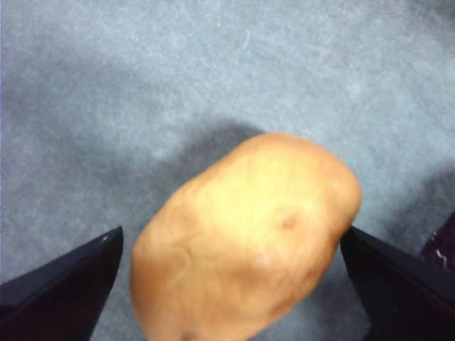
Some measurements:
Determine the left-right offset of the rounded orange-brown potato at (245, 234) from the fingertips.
It's 0.004 metres to the right.
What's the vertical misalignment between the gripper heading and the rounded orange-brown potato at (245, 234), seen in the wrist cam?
A correction of 0.015 metres up.
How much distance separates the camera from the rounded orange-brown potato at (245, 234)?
The camera is 0.106 metres from the rounded orange-brown potato at (245, 234).
